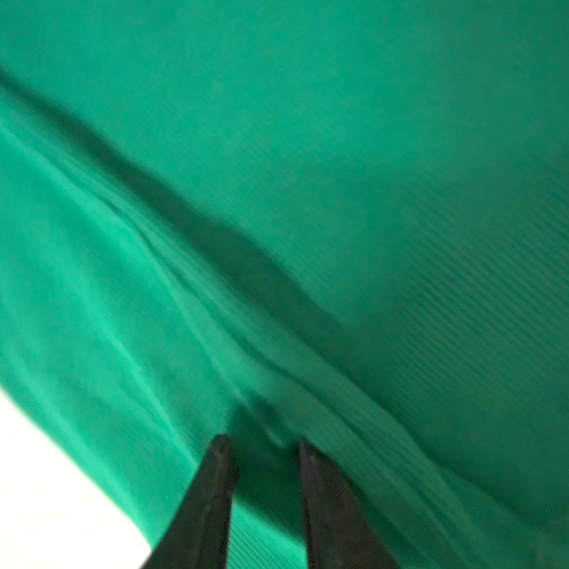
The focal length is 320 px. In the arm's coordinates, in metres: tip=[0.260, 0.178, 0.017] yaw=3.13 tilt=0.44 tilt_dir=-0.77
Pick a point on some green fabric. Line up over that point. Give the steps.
Green fabric: pixel (356, 224)
Where the gripper would land: (261, 459)
Gap right in the picture ≈ 0.024 m
Gap up in the picture ≈ 0.064 m
Picture right, in the arm's axes = (cos(yaw), sin(yaw)) = (cos(3.13), sin(3.13)) = (-1.000, 0.012)
Picture up, in the arm's axes = (-sin(yaw), cos(yaw)) = (-0.012, -1.000)
Move = gap right × picture right + gap up × picture up = 0.024 × (-1.000, 0.012) + 0.064 × (-0.012, -1.000) = (-0.025, -0.064) m
New position = tip + move = (0.260, 0.178) + (-0.025, -0.064) = (0.235, 0.114) m
Distance to move = √((-0.025)² + (-0.064)²) = 0.069 m
Lined up to begin with (within 0.02 m)? 0.069 ≥ 0.02, so no
